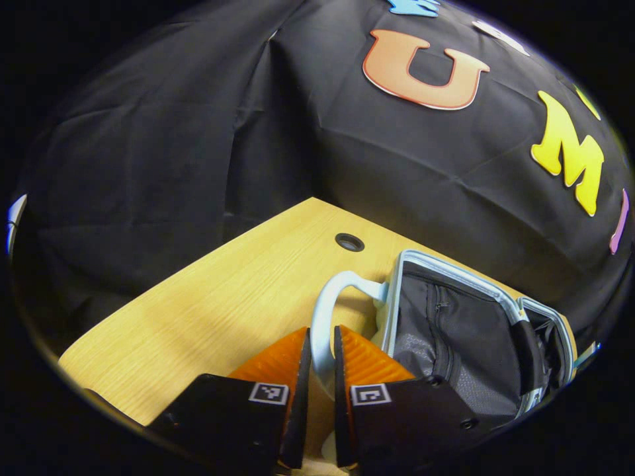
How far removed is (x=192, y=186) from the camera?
450 mm

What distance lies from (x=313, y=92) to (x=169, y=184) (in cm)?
42.7

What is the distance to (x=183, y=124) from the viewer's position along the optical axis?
0.350 m

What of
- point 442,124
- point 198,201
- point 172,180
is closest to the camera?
point 442,124

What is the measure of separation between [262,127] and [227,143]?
0.324 feet

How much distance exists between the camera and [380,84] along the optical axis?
0.343 metres

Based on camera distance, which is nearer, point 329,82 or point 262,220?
point 329,82

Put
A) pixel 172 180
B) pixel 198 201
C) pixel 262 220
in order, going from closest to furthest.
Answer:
pixel 172 180 < pixel 198 201 < pixel 262 220

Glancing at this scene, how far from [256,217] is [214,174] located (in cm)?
18.3

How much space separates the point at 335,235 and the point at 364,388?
31.5 centimetres

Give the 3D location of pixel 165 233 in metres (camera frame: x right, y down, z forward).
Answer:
(-0.414, -0.017, 0.466)

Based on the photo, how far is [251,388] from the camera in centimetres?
6.1

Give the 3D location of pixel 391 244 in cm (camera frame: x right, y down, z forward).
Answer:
(14.7, 1.5, 40.1)

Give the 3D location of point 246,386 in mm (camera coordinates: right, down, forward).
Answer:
(-30, 67, 61)

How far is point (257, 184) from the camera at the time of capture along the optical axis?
53.4 centimetres

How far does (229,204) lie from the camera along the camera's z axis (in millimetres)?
563

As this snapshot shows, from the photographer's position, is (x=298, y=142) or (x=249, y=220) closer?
(x=298, y=142)

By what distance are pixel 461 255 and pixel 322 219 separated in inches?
13.51

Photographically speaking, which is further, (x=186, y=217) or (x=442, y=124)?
(x=186, y=217)

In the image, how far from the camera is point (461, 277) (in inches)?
10.36

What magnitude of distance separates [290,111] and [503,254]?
0.663 metres

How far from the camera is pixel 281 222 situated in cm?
34.9

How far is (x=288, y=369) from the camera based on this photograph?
84 mm
